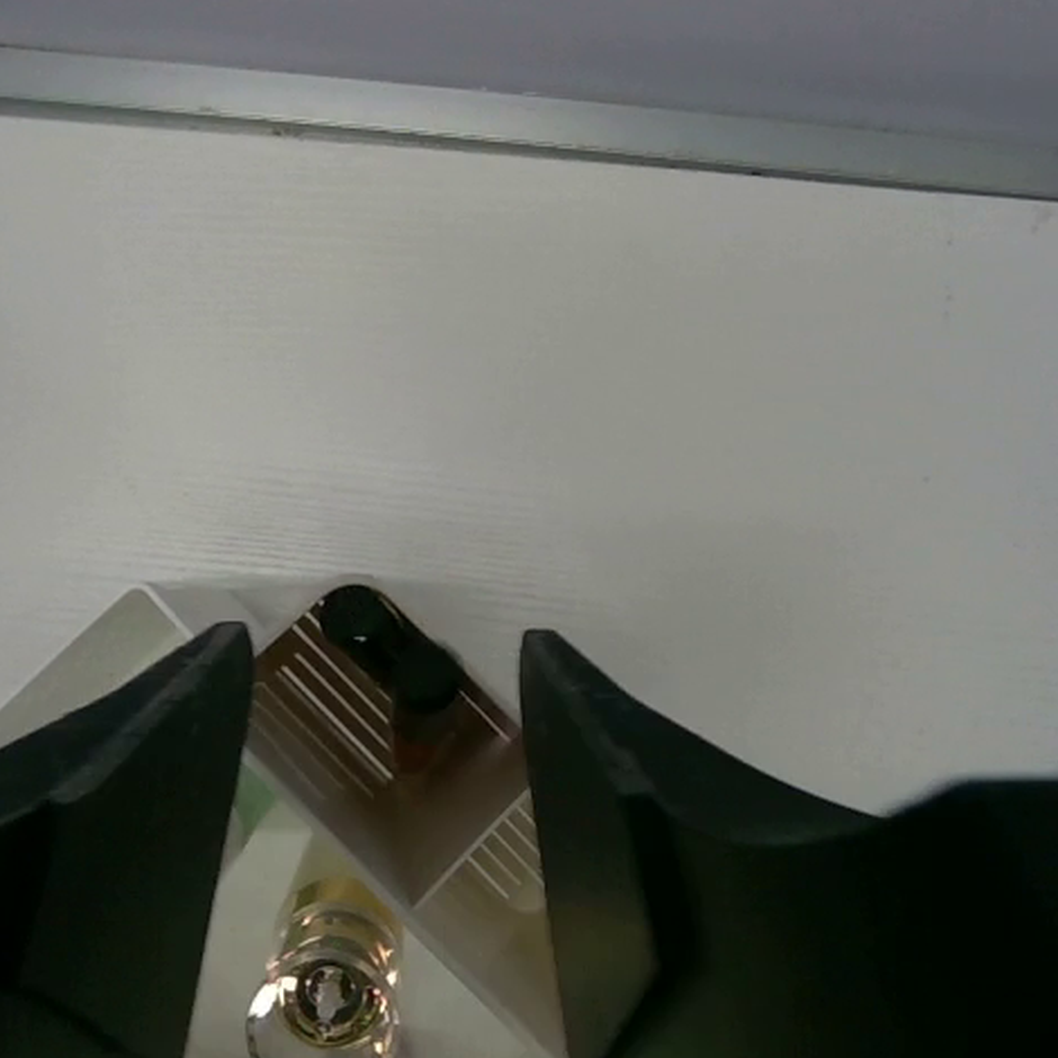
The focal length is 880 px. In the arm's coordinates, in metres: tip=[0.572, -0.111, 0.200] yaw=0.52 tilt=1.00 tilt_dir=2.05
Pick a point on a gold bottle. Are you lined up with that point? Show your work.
Gold bottle: pixel (316, 1002)
Spot straight below the gripper: (383, 643)
Gap right in the picture ≈ -0.014 m
Gap up in the picture ≈ -0.087 m
Picture right, in the arm's axes = (cos(yaw), sin(yaw)) = (cos(0.52), sin(0.52)) = (0.868, 0.497)
Picture up, in the arm's axes = (-sin(yaw), cos(yaw)) = (-0.497, 0.868)
Move = gap right × picture right + gap up × picture up = -0.014 × (0.868, 0.497) + (-0.087) × (-0.497, 0.868) = (0.031, -0.082) m
Goal = tip + move = (0.572, -0.111) + (0.031, -0.082) = (0.603, -0.193) m
Distance to move = √(0.031² + (-0.082)²) = 0.088 m
Lined up (within 0.02 m)? 0.088 ≥ 0.02, so no
